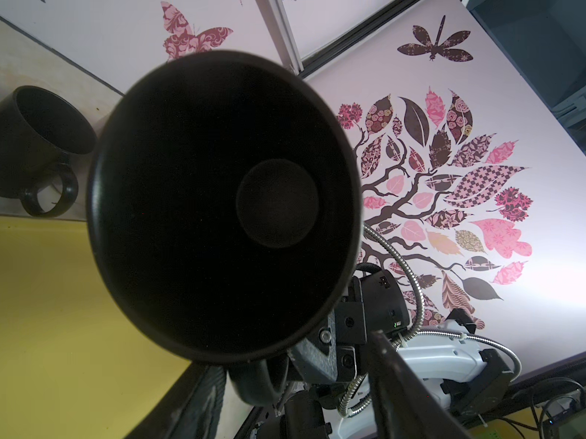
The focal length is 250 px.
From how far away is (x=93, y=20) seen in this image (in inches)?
18.66

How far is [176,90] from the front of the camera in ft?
0.28

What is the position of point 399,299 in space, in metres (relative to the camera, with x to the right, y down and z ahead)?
(0.105, 0.073, 0.246)

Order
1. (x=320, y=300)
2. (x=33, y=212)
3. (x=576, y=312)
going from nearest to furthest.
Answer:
(x=320, y=300), (x=33, y=212), (x=576, y=312)

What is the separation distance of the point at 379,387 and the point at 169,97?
11.6 centimetres

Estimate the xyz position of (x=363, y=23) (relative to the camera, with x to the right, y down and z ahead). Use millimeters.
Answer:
(230, -598, 777)

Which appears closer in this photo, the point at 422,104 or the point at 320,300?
the point at 320,300

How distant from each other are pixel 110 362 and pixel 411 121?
0.85 meters

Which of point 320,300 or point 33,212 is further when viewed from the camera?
point 33,212

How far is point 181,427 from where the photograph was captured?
0.07 m

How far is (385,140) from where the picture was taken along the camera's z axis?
75.6cm

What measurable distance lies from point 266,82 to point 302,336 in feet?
0.24

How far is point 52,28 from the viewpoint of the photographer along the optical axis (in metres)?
0.45

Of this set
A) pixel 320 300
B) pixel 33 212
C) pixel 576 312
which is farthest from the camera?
pixel 576 312

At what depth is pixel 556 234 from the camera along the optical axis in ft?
2.06

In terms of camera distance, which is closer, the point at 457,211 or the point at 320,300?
the point at 320,300

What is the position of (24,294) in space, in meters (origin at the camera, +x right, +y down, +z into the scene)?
(-0.277, 0.072, 0.261)

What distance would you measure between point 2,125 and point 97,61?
40.7 centimetres

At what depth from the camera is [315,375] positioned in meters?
0.14

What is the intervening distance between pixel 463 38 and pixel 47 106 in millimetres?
990

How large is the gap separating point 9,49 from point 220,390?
0.57 metres

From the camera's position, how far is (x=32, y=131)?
0.796ft

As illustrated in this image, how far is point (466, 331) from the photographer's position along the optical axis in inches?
13.94
